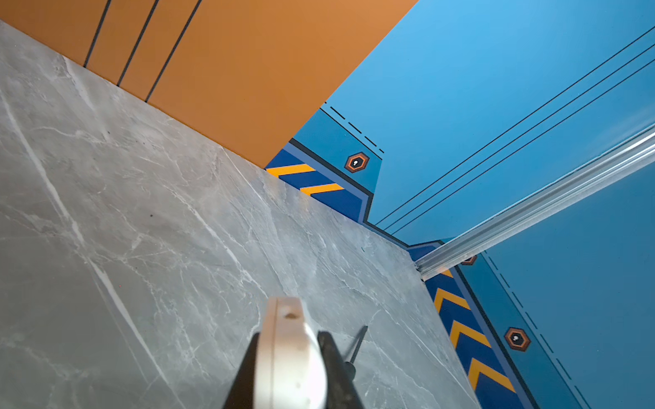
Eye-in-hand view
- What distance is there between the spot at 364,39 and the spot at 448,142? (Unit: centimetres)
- 26.6 centimeters
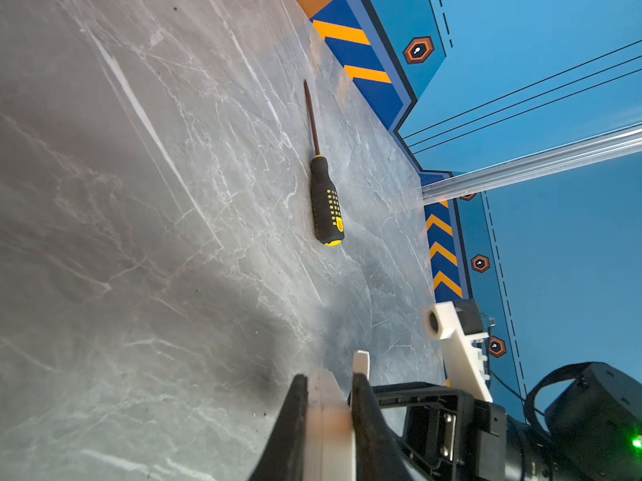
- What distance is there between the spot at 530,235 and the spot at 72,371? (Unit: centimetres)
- 83.8 centimeters
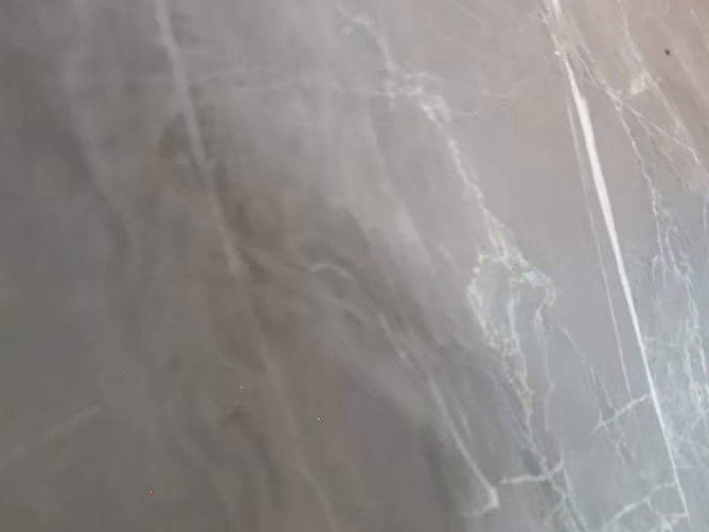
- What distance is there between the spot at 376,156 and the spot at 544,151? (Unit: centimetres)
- 5.8 centimeters
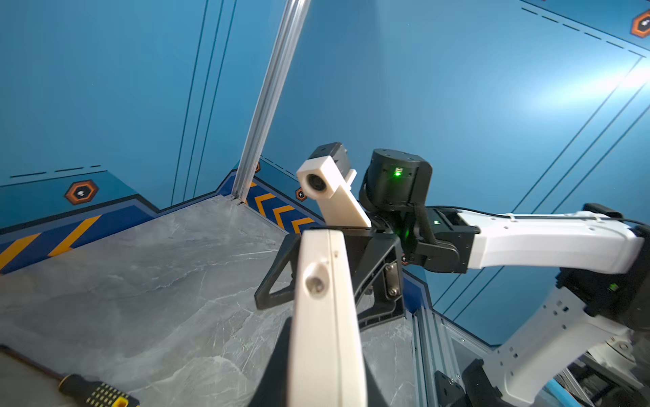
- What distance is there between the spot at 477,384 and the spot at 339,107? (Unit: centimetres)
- 66.3 centimeters
